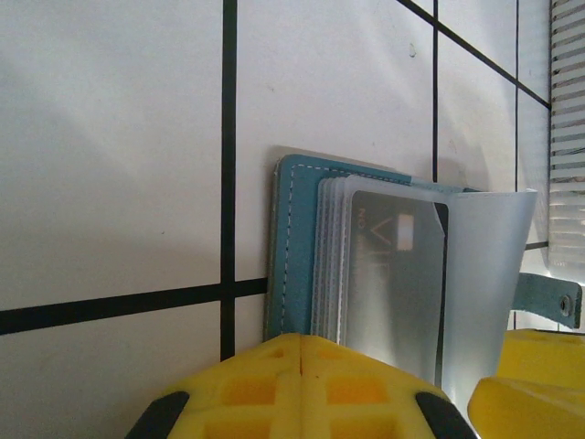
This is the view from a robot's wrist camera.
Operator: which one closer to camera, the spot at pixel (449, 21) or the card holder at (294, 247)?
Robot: the card holder at (294, 247)
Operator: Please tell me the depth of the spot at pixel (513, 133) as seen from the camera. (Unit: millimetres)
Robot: about 211 millimetres
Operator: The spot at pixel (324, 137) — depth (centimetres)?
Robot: about 10.8 centimetres
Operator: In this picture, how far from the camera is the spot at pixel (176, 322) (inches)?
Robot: about 3.1 inches
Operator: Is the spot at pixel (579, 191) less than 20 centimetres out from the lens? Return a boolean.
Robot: false
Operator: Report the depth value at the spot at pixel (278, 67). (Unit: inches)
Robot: about 3.8 inches
